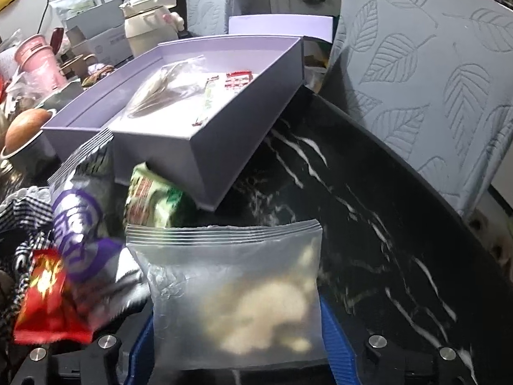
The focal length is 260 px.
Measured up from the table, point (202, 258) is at 4 centimetres.
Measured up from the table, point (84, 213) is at 5 centimetres.
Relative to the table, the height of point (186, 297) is 3 centimetres.
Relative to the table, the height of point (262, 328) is 2 centimetres.
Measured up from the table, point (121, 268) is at 3 centimetres.
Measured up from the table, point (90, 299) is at 2 centimetres.
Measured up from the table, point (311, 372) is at 0 centimetres.
